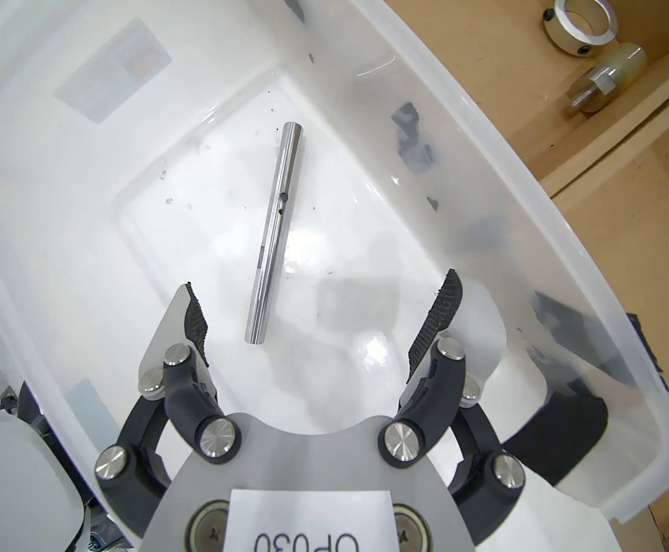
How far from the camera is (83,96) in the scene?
0.13m

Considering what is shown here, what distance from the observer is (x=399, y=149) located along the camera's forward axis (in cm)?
12.7

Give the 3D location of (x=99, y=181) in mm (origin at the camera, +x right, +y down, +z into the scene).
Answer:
(-162, -67, 187)

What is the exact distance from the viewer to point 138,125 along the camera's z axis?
0.17 m

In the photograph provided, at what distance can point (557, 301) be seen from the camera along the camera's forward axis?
0.09 meters

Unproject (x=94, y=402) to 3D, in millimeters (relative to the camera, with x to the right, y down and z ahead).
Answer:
(-184, 109, 206)

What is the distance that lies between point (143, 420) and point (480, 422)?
99 mm

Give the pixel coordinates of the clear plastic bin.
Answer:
[496, 152]

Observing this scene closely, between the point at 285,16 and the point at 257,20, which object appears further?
the point at 257,20

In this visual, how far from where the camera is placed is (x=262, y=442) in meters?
0.06

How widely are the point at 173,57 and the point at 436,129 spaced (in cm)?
15.9

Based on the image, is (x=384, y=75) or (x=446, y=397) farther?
(x=384, y=75)

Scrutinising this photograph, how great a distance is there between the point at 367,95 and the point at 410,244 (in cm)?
9.2

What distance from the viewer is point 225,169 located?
187 mm

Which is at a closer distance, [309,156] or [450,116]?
[450,116]

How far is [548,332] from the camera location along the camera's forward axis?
0.347 feet

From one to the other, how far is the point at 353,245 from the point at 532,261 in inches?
4.08

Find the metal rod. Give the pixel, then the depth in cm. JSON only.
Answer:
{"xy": [275, 230], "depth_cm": 18.3}

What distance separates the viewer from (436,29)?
16.7 centimetres
